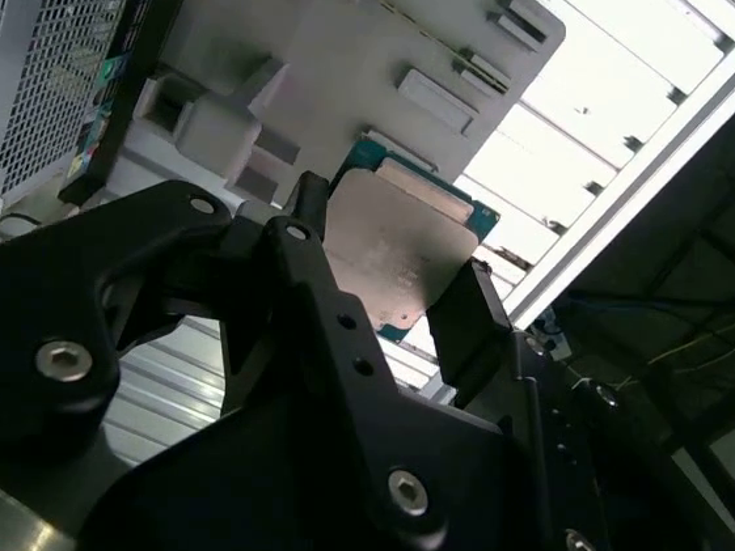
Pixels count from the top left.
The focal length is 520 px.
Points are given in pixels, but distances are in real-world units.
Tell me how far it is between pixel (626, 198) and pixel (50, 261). around 0.406 meters
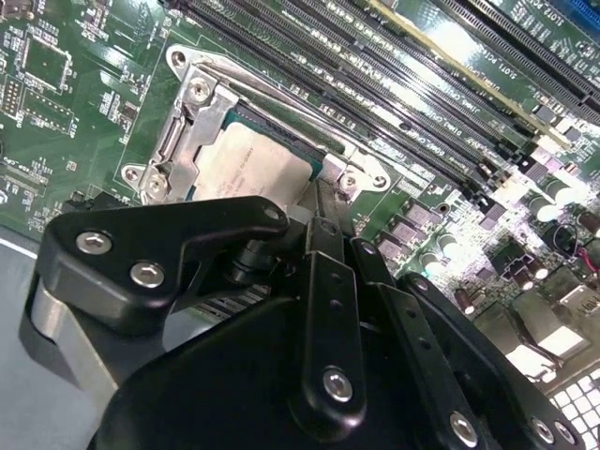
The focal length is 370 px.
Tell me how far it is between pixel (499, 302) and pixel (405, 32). around 0.141 meters
